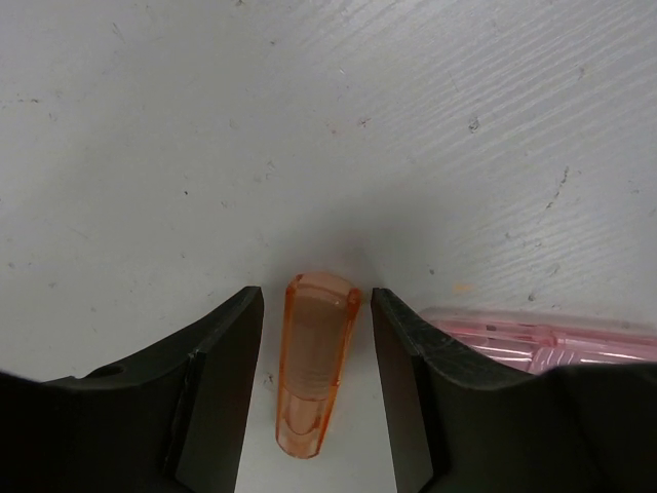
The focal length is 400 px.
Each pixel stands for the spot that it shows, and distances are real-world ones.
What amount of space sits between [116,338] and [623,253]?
0.202 metres

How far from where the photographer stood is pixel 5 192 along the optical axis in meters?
0.163

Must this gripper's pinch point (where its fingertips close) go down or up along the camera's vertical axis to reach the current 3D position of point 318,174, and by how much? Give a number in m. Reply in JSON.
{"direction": "up", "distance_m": 0.043}

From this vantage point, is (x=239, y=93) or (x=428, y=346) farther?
(x=239, y=93)

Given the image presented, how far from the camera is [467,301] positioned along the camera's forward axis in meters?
0.145

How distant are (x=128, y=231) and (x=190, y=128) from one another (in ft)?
0.166

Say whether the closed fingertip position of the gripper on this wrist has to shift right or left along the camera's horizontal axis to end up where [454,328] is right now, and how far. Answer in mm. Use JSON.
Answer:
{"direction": "right", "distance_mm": 50}

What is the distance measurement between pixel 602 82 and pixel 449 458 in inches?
4.51

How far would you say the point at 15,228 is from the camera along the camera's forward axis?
6.63 inches

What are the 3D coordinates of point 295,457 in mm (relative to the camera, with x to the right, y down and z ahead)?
(-17, 95, 184)

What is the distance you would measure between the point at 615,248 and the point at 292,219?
109 mm

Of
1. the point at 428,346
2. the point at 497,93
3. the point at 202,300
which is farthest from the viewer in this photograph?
the point at 202,300

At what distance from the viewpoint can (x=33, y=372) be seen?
7.71 inches

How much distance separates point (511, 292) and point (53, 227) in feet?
0.598

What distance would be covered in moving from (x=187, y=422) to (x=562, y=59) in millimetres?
135

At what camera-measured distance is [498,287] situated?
0.465 feet

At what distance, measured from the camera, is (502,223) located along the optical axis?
0.440 ft

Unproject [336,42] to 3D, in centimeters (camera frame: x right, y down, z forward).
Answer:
(0.2, -6.5, 12.4)

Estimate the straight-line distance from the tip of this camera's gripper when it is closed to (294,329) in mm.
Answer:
16

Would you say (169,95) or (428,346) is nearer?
(428,346)

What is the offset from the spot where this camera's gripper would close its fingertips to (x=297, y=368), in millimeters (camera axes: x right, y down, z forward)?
(-8, 30, 9)

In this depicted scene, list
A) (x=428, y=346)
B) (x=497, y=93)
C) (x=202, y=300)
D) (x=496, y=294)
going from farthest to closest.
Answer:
1. (x=202, y=300)
2. (x=496, y=294)
3. (x=497, y=93)
4. (x=428, y=346)

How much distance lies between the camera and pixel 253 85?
0.435 ft

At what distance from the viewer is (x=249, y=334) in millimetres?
129

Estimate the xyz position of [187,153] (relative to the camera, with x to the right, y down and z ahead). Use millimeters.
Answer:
(-52, -36, 144)

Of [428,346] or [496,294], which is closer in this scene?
[428,346]

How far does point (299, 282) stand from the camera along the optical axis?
0.151m
